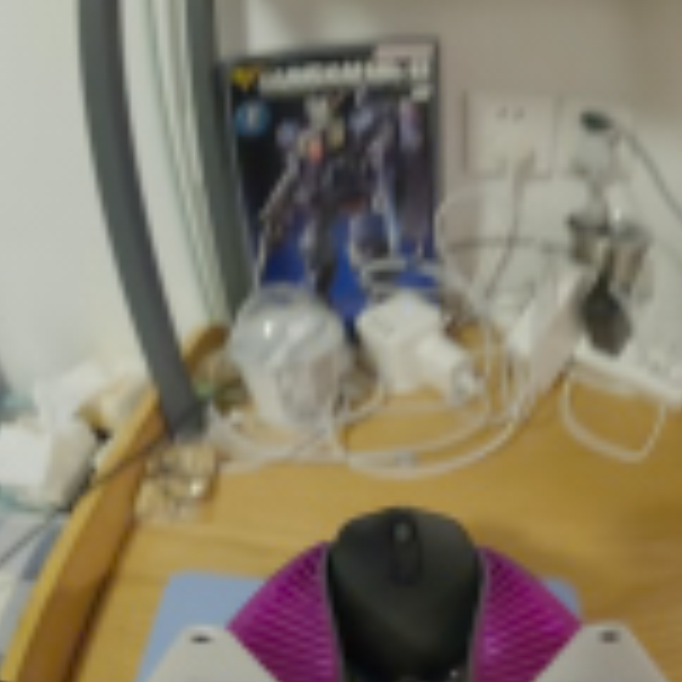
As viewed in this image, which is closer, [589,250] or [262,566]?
[262,566]

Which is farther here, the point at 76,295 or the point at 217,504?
the point at 76,295

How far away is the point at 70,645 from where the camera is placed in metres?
0.266

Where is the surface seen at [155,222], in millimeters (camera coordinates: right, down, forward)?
(-241, -152, 590)

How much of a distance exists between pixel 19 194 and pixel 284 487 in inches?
23.83

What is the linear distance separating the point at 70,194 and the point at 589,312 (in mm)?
671

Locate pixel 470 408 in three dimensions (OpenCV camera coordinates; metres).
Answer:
(0.122, 0.064, 0.453)

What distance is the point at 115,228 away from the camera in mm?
355

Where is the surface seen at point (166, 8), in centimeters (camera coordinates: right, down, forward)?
(-21.4, -38.2, 44.4)

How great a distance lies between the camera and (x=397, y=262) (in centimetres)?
50.1

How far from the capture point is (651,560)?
0.926 ft

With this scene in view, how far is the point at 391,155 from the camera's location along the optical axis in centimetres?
45.0

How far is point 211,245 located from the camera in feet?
1.927

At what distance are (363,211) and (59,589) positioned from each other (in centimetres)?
43.3

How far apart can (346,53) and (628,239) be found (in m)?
0.341

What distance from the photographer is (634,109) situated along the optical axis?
0.446 metres

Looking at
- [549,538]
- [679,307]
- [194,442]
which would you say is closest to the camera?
[549,538]

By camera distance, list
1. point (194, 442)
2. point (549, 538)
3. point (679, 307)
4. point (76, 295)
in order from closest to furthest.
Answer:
point (549, 538)
point (194, 442)
point (679, 307)
point (76, 295)

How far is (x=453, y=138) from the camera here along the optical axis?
50.7 centimetres

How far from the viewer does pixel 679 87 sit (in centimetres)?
41.7

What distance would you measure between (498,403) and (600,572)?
196mm

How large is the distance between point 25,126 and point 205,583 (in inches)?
25.53

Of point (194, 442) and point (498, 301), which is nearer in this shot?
point (194, 442)
